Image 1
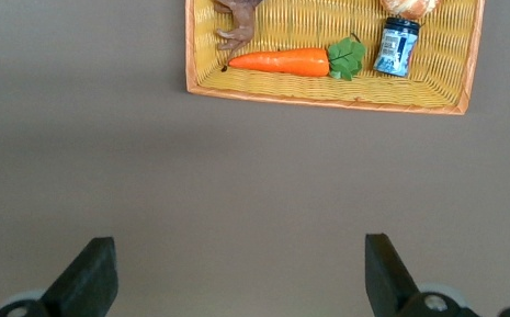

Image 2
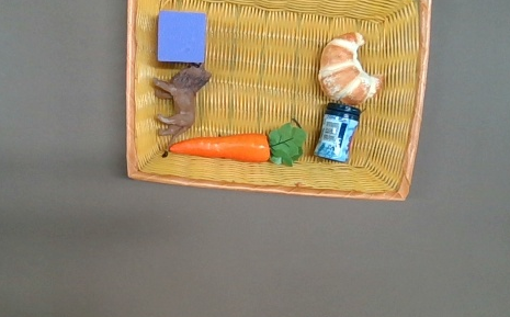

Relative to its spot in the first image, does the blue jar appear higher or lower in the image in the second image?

Lower.

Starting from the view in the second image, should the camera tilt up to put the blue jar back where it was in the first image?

No.

